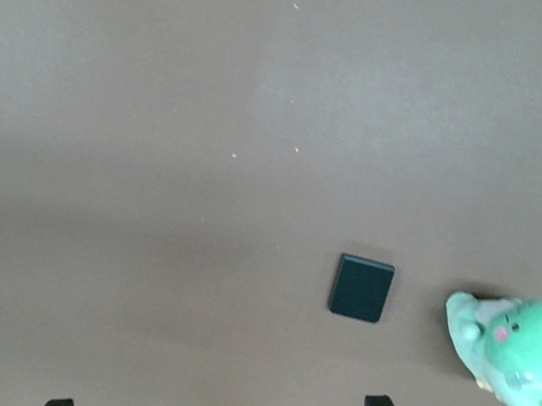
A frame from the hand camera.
Between the phone and the plush, what's closest to the camera?

The plush

Measure how far the phone seen at (362, 287) and the plush seen at (523, 358) are from each other.

Approximately 21.7 cm

Can you estimate how wide the phone actually is?

Approximately 7.2 cm

